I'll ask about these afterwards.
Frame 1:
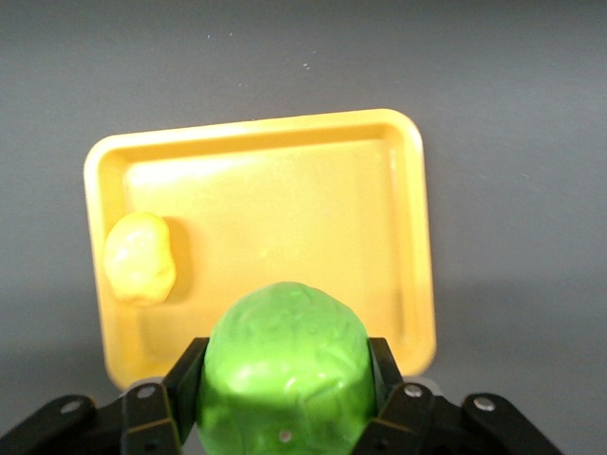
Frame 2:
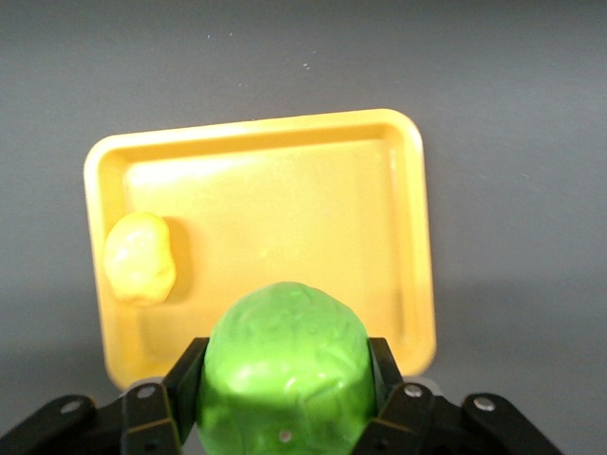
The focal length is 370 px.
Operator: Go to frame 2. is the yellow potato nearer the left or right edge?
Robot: Left
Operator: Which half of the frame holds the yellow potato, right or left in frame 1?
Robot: Left
